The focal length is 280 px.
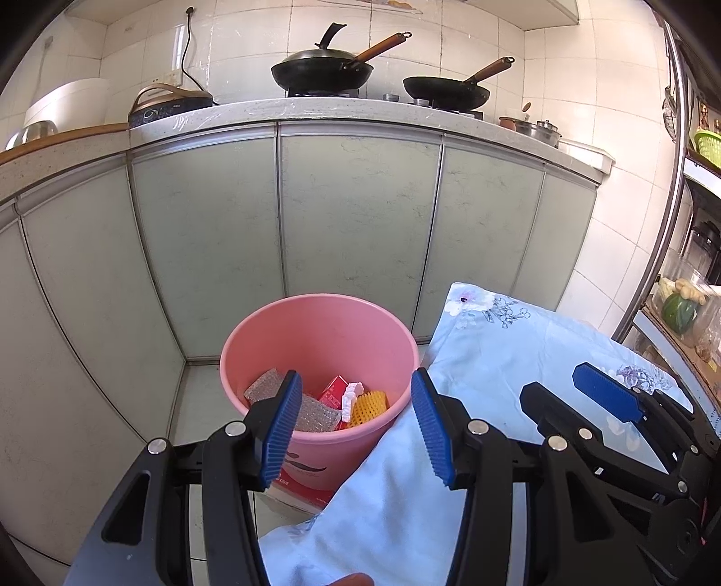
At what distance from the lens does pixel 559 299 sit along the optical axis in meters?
1.053

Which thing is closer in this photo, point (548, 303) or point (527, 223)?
point (527, 223)

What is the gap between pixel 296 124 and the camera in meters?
0.503

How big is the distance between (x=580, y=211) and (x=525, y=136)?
0.461m

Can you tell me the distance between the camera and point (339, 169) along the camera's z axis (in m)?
0.585

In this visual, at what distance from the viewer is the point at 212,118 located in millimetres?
434

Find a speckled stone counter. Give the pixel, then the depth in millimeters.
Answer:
(361, 112), 502 millimeters

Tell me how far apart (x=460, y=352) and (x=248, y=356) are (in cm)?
26.8

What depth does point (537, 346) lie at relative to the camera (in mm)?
336

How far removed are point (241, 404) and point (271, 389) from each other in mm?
133

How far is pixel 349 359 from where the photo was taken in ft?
1.416

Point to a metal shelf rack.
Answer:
(676,180)

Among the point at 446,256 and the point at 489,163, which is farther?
the point at 446,256

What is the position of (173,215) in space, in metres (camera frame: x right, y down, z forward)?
(-0.449, -0.218, 0.543)

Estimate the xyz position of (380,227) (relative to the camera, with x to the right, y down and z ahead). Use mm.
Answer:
(57, -200, 693)

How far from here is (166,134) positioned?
1.370ft

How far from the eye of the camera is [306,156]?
1.804ft

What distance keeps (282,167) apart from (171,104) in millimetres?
420

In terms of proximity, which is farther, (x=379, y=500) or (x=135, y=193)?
(x=135, y=193)
